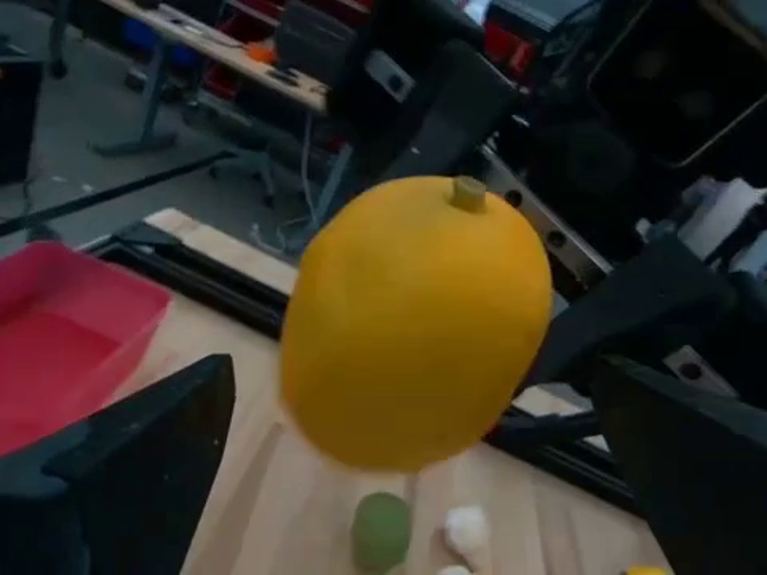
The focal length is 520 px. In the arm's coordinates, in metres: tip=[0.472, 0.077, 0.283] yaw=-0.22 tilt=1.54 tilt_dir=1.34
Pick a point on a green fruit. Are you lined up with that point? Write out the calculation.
Green fruit: pixel (382, 510)
Spot straight below the gripper: (422, 382)
Gap right in the picture ≈ 0.094 m, ignoring height (the point only appears left of the landing spot because of the viewpoint)
Gap up in the picture ≈ 0.206 m, ignoring height (the point only appears below the landing spot because of the viewpoint)
Picture right, in the arm's axes = (cos(yaw), sin(yaw)) = (cos(-0.22), sin(-0.22)) = (0.976, -0.218)
Picture up, in the arm's axes = (-sin(yaw), cos(yaw)) = (0.218, 0.976)
Move = gap right × picture right + gap up × picture up = 0.094 × (0.976, -0.218) + 0.206 × (0.218, 0.976) = (0.137, 0.181) m
Target = tip + move = (0.472, 0.077) + (0.137, 0.181) = (0.609, 0.258) m
Distance to move = √(0.137² + 0.181²) = 0.227 m
Lined up (within 0.02 m)? 0.227 ≥ 0.02, so no
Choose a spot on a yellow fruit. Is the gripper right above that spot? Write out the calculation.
Yellow fruit: pixel (419, 313)
Spot straight below the gripper: (422, 382)
Gap right in the picture ≈ -0.011 m
Gap up in the picture ≈ -0.013 m, ignoring height (the point only appears above the landing spot because of the viewpoint)
Picture right, in the arm's axes = (cos(yaw), sin(yaw)) = (cos(-0.22), sin(-0.22)) = (0.976, -0.218)
Picture up, in the arm's axes = (-sin(yaw), cos(yaw)) = (0.218, 0.976)
Move = gap right × picture right + gap up × picture up = -0.011 × (0.976, -0.218) + (-0.013) × (0.218, 0.976) = (-0.014, -0.010) m
Target = tip + move = (0.472, 0.077) + (-0.014, -0.010) = (0.458, 0.067) m
Distance to move = √((-0.014)² + (-0.010)²) = 0.017 m
Lined up (within 0.02 m)? 0.017 < 0.02, so yes
